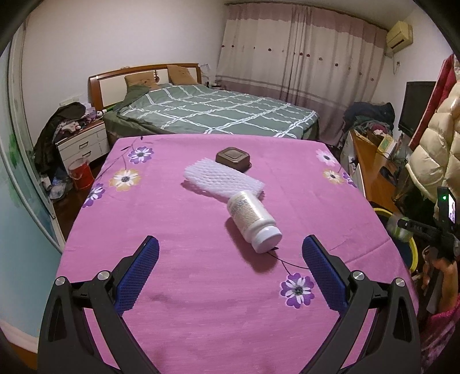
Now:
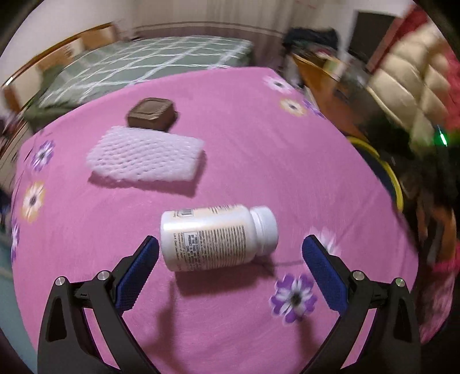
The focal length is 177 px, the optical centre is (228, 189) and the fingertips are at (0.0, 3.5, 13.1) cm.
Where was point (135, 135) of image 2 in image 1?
[221, 168]
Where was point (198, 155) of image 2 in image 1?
[259, 192]
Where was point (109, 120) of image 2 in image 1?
[201, 152]
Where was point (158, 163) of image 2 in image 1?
[234, 188]
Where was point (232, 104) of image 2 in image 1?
[289, 165]
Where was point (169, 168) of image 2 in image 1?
[240, 192]
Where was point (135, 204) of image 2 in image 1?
[213, 207]
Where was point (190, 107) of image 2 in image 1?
[260, 162]
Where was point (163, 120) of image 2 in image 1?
[240, 164]
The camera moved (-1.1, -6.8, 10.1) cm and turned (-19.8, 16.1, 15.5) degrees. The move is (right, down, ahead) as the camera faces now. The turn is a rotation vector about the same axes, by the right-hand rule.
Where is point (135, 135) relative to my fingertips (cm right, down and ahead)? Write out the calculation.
Same point in image 1: (221, 168)
Lens distortion: too large to triangulate
Estimated depth ≈ 19.9 cm
Right of the camera ≈ -11.9 cm
Down from the camera ≈ -7.0 cm
From the fingertips = (right, down, depth) - fingertips = (-11.9, -7.0, 19.9) - (0.0, 3.5, 13.1) = (-11.9, -10.5, 6.8) cm
Between the fingers? no
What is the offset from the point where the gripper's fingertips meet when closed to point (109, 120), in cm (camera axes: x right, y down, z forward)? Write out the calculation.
Same point in image 1: (201, 152)
Lens distortion: too large to triangulate
Estimated depth ≈ 22.8 cm
Right of the camera ≈ -19.7 cm
Down from the camera ≈ -11.3 cm
From the fingertips = (right, down, depth) - fingertips = (-19.7, -11.3, 22.8) - (0.0, 3.5, 13.1) = (-19.7, -14.8, 9.7) cm
Between the fingers? no
